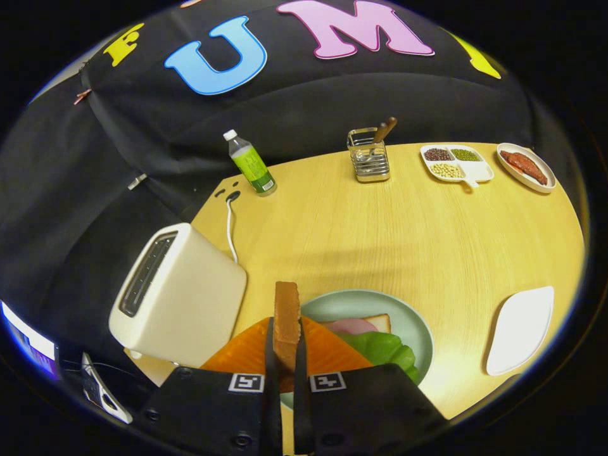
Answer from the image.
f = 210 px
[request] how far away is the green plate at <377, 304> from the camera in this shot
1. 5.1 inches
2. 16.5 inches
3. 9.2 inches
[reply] 3. 9.2 inches
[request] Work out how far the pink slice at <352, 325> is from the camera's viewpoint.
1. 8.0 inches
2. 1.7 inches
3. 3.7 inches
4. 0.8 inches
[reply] 1. 8.0 inches
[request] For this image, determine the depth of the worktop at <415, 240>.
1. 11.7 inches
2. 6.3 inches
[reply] 1. 11.7 inches
